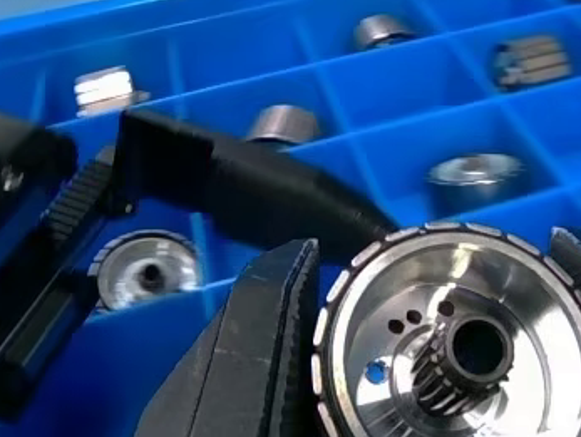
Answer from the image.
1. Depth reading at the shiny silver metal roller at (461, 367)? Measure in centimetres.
7.6
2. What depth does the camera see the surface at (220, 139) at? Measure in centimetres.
15.1
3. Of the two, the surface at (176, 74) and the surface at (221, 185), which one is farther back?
surface at (176, 74)
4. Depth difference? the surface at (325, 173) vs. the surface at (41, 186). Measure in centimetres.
2.6
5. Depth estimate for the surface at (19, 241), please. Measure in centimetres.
12.2
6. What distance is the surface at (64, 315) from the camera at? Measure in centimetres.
13.7
